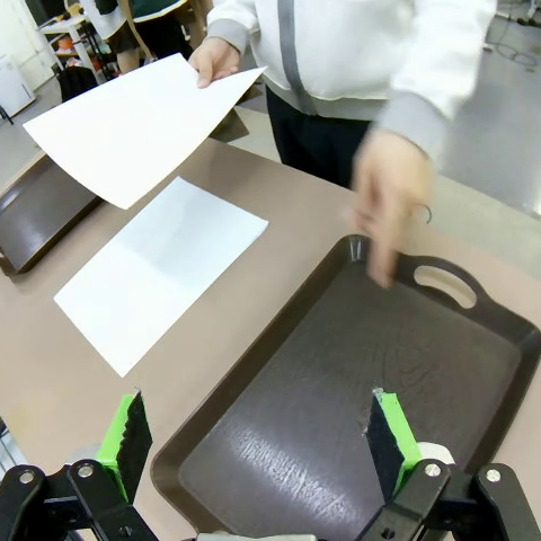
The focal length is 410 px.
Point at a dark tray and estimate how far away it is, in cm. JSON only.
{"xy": [271, 459], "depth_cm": 39.8}
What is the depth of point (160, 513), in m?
0.391
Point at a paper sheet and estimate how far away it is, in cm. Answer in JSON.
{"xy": [148, 275], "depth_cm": 58.2}
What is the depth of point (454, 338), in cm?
42.6
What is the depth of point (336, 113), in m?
0.683
